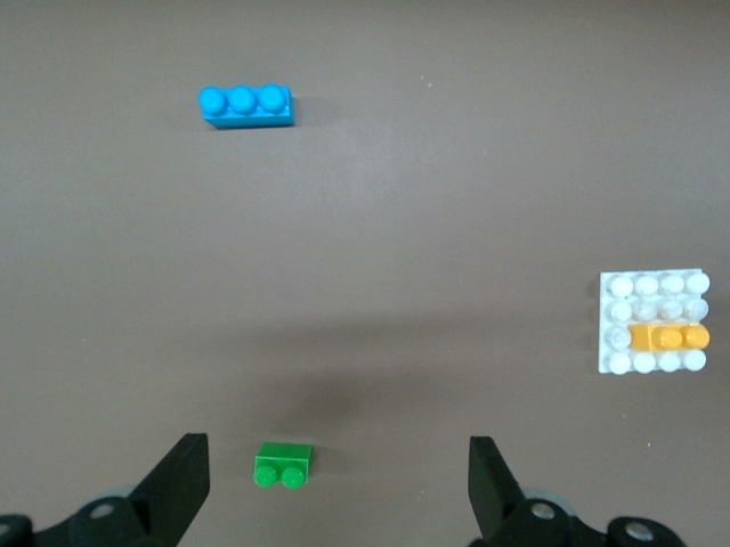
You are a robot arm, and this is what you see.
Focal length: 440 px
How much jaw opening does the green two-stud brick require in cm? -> approximately 6 centimetres
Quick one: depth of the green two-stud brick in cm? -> approximately 52 centimetres
